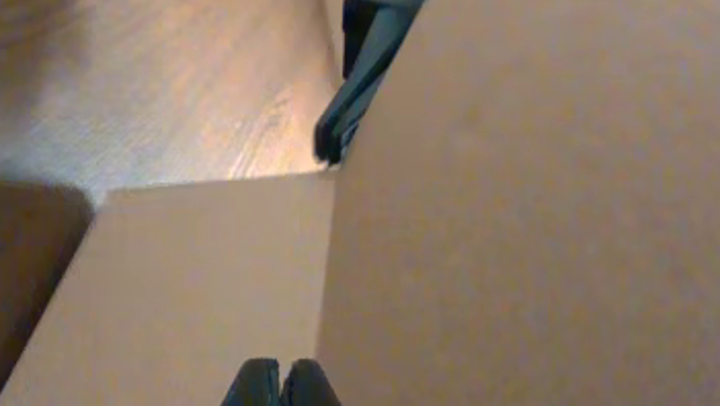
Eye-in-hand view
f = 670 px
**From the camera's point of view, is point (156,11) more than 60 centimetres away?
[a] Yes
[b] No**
b

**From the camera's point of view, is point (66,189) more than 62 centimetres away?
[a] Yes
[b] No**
b

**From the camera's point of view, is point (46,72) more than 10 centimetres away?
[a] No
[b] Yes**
b

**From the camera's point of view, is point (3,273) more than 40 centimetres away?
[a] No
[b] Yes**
a

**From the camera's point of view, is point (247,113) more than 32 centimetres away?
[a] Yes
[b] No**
a

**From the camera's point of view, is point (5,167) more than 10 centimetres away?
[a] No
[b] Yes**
b

